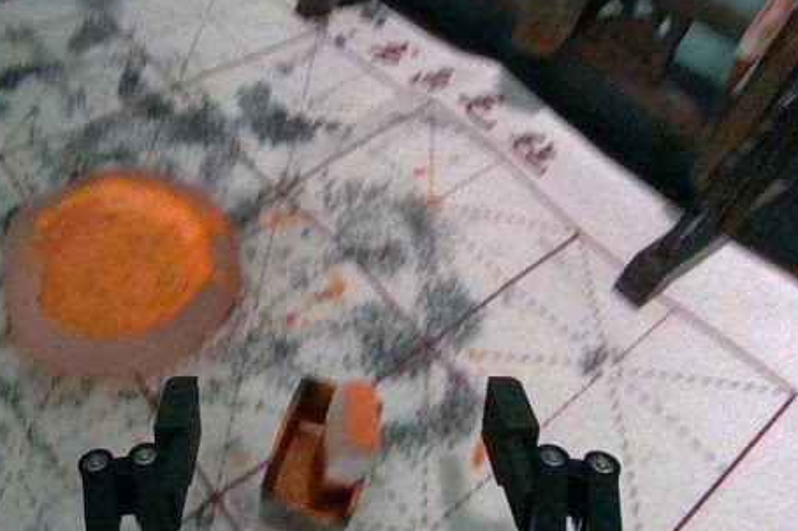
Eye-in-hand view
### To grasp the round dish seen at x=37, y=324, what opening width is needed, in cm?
About 9.3 centimetres, judging by the image.

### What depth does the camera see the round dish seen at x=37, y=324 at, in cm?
25.8 centimetres from the camera.

